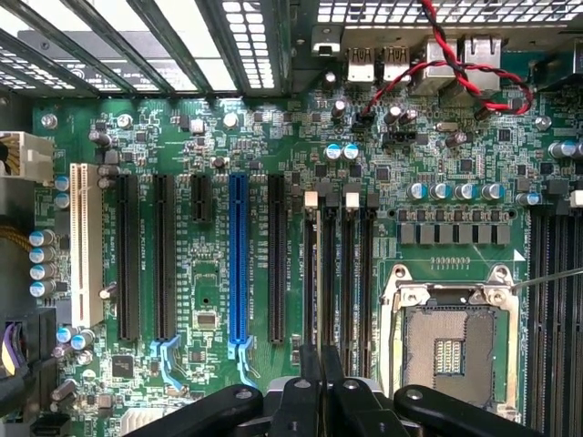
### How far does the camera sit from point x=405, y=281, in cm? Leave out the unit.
19.8

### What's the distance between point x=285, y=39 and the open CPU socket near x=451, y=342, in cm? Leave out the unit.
17.6

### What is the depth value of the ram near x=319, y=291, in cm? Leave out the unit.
19.6

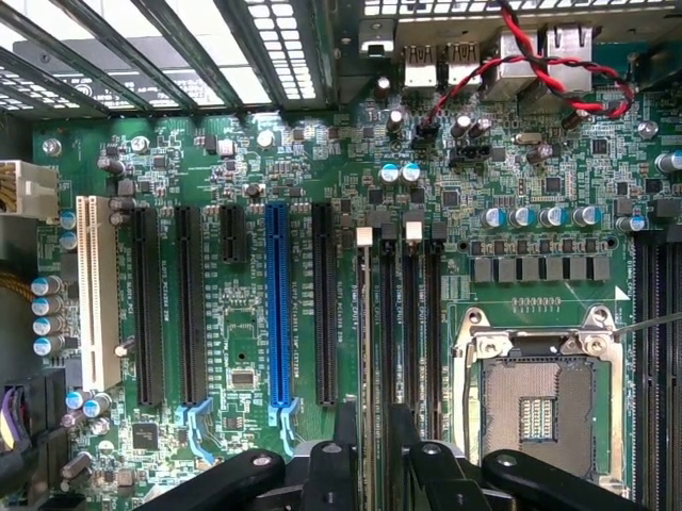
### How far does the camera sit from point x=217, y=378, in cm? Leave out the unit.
19.6

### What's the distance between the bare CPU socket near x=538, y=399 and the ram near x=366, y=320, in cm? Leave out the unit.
8.7

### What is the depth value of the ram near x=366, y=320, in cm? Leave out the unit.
19.1

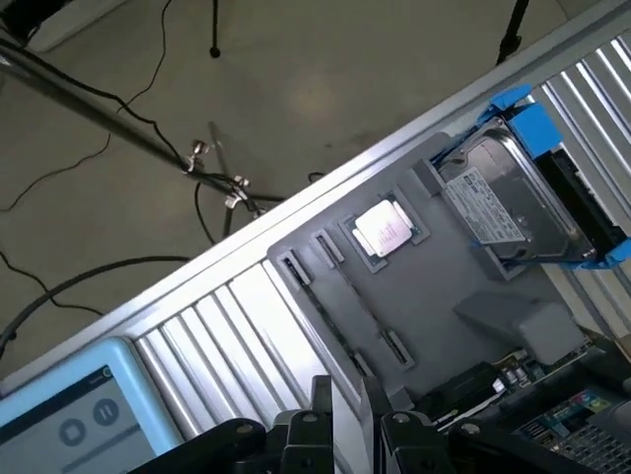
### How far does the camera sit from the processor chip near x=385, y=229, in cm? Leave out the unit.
35.0

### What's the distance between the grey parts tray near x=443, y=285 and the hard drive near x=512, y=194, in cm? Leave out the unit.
13.5

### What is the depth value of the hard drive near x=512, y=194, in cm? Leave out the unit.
24.6

